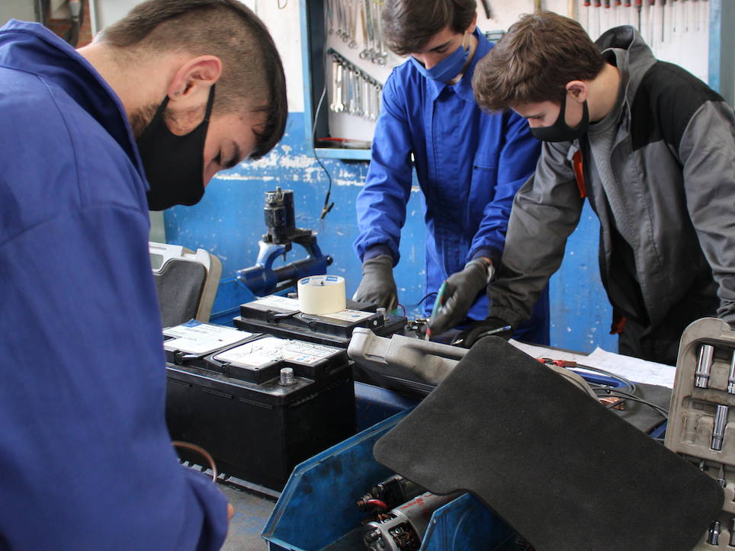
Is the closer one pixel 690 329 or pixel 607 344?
pixel 690 329

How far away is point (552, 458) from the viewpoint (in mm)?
947

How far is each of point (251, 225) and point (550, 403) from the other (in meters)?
3.29

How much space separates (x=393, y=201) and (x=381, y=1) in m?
1.54

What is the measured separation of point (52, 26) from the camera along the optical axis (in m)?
4.89

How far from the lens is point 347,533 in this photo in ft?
3.56

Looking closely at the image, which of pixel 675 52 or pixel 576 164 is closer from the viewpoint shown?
pixel 576 164

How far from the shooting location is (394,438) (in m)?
1.01

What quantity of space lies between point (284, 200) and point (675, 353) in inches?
47.6

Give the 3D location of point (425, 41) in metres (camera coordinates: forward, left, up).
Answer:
(1.74, -0.14, 0.55)

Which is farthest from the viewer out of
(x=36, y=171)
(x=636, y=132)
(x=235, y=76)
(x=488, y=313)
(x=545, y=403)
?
(x=488, y=313)

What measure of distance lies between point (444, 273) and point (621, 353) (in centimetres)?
55

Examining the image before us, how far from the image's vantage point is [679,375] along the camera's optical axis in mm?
971

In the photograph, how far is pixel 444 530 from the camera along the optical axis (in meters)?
0.89

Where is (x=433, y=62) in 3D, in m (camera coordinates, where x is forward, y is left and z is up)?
(1.84, -0.16, 0.53)

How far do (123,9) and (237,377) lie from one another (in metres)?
3.91

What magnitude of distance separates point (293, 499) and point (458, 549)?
23cm

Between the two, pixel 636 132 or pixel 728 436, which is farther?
pixel 636 132

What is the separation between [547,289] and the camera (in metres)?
2.02

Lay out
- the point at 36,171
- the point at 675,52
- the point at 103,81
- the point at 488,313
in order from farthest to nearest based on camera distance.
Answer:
the point at 675,52
the point at 488,313
the point at 103,81
the point at 36,171

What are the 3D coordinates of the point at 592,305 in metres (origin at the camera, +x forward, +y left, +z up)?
(2.96, -0.90, -0.12)

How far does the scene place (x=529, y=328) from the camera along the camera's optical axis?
1.98m

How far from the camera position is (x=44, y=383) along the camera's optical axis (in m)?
0.53
